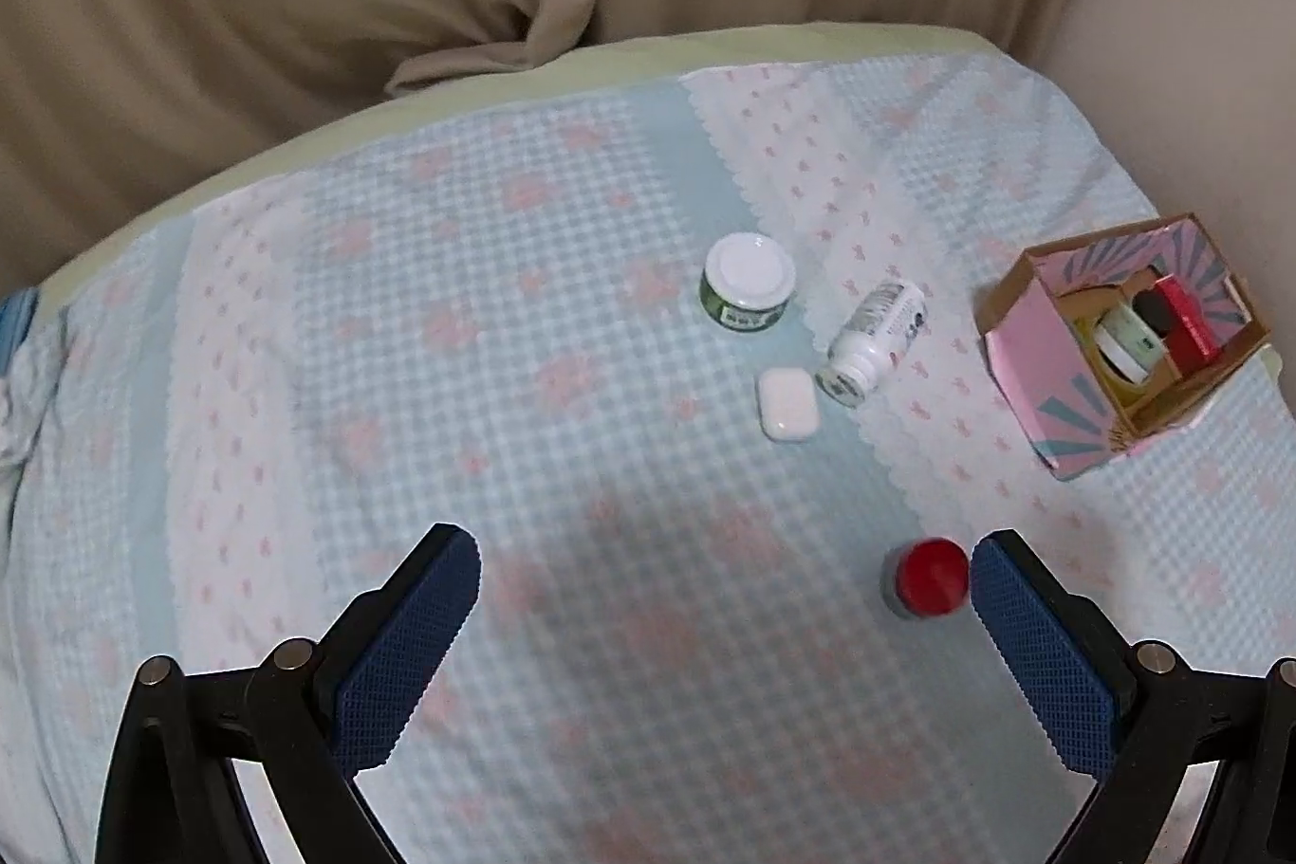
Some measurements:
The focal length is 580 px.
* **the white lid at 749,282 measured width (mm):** 72
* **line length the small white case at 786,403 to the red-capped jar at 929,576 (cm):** 17
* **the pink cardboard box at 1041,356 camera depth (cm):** 43
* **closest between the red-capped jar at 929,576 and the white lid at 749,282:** red-capped jar
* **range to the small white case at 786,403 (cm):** 44
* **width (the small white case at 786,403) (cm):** 5
